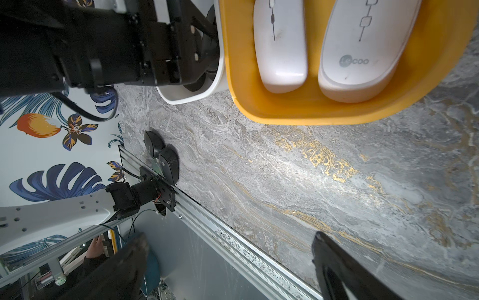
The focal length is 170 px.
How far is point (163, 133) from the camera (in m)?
0.43
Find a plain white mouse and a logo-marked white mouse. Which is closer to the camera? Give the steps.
Plain white mouse: pixel (280, 46), depth ≈ 17.2 cm
Logo-marked white mouse: pixel (362, 51), depth ≈ 13.1 cm
Comparison: 13.1 < 17.2
Answer: logo-marked white mouse
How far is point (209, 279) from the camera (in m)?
0.45
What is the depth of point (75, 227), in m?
0.34
